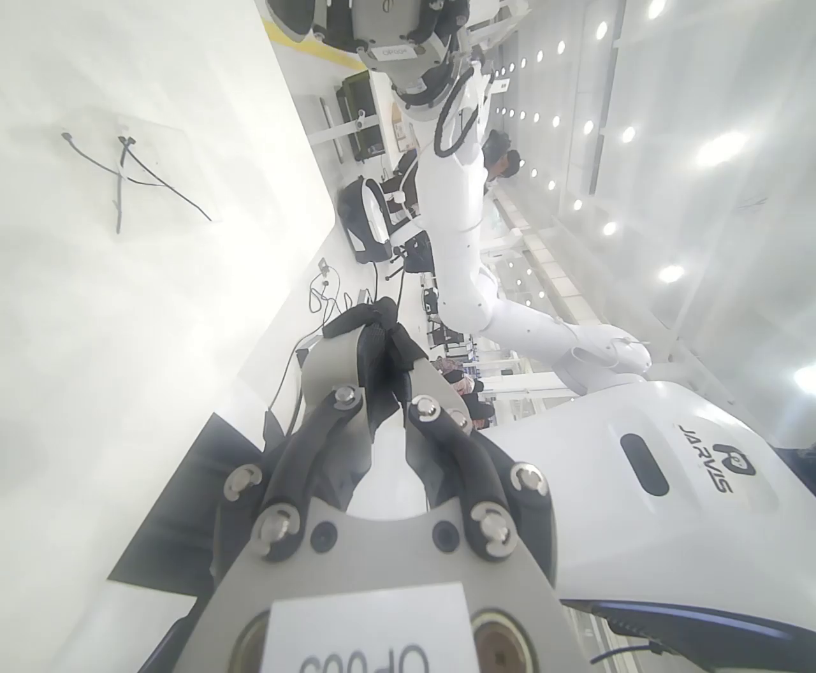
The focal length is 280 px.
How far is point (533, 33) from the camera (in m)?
5.118
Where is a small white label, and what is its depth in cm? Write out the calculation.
Location: (400, 52)
Opposite edges: (373, 54), (414, 51)
Apparent size = sqrt((414 - 373)^2 + (54 - 51)^2) = 41 px
Real size: about 3.4 cm
Distance = focal length * real size / apparent size = 280 * 3.4 / 41 = 23.2 cm
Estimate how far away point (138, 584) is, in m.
0.495
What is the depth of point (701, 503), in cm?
27.8
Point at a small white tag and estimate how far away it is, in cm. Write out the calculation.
Location: (417, 629)
Opposite edges: (268, 628), (470, 628)
Apparent size = 470 - 268 = 202 px
Real size: about 3.2 cm
Distance = focal length * real size / apparent size = 280 * 3.2 / 202 = 4.4 cm
